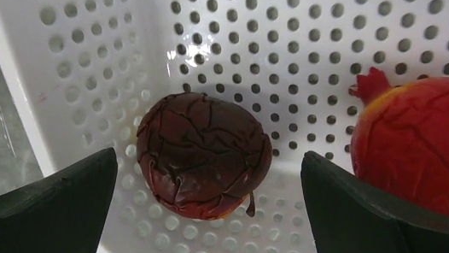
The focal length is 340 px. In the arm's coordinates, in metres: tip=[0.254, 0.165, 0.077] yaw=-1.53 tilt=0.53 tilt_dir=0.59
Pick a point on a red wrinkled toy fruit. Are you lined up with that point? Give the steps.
Red wrinkled toy fruit: at (205, 152)
Going straight down, the gripper lands at: (211, 150)
Error right in the picture ≈ -0.003 m
Error up in the picture ≈ -0.002 m
Picture right, in the arm's axes = (cos(yaw), sin(yaw)) = (cos(-1.53), sin(-1.53)) = (0.041, -0.999)
Picture up, in the arm's axes = (-sin(yaw), cos(yaw)) = (0.999, 0.041)
Move = error right × picture right + error up × picture up = -0.003 × (0.041, -0.999) + (-0.002) × (0.999, 0.041) = (-0.002, 0.003) m
Target = tip + move = (0.254, 0.165) + (-0.002, 0.003) = (0.252, 0.168) m
Length of the move = √((-0.002)² + 0.003²) = 0.004 m
Lined up (within 0.02 m)? 0.004 < 0.02, so yes
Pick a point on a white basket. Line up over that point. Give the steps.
White basket: at (112, 11)
Going straight down, the gripper lands at: (211, 150)
Error right in the picture ≈ -0.061 m
Error up in the picture ≈ 0.057 m
Picture right, in the arm's axes = (cos(yaw), sin(yaw)) = (cos(-1.53), sin(-1.53)) = (0.041, -0.999)
Picture up, in the arm's axes = (-sin(yaw), cos(yaw)) = (0.999, 0.041)
Move = error right × picture right + error up × picture up = -0.061 × (0.041, -0.999) + 0.057 × (0.999, 0.041) = (0.054, 0.063) m
Target = tip + move = (0.254, 0.165) + (0.054, 0.063) = (0.308, 0.228) m
Length of the move = √(0.054² + 0.063²) = 0.083 m
Lined up to begin with (within 0.02 m)? 0.083 ≥ 0.02, so no
